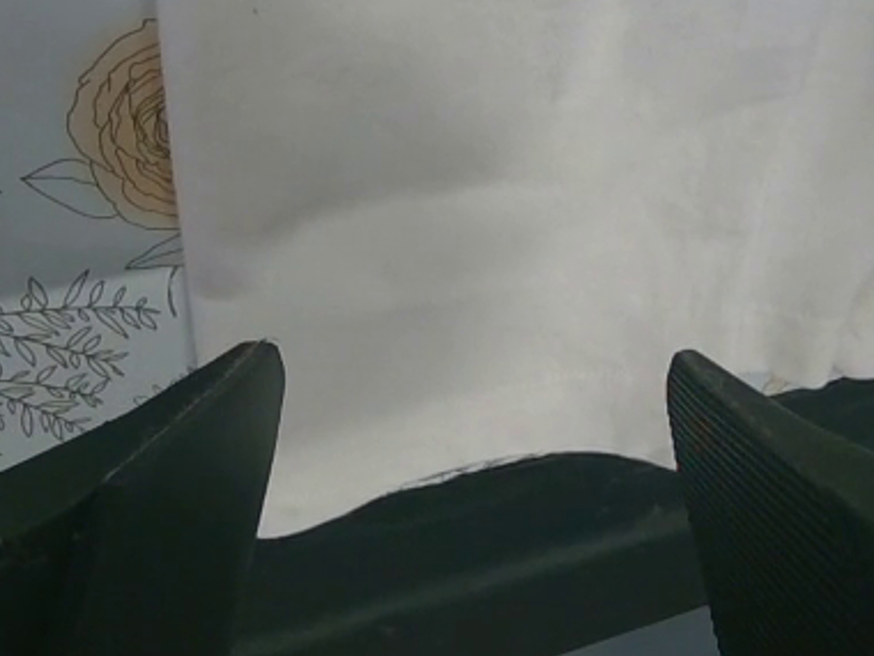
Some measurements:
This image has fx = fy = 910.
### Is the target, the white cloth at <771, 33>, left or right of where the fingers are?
right

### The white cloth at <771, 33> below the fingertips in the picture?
no

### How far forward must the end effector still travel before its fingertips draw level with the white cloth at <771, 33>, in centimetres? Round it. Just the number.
7

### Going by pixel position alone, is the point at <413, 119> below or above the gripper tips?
above

